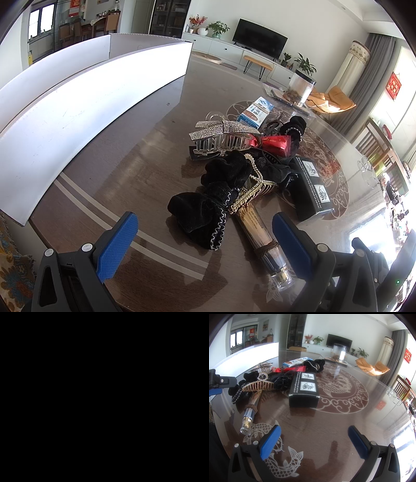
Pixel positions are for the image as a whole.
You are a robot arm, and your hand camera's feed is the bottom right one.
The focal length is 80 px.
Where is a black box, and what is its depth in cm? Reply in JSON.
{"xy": [304, 387], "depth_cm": 15.4}
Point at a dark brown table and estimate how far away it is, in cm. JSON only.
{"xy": [338, 423], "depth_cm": 14.9}
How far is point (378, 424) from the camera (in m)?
0.160
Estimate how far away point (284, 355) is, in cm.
43.5
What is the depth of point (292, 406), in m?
0.160
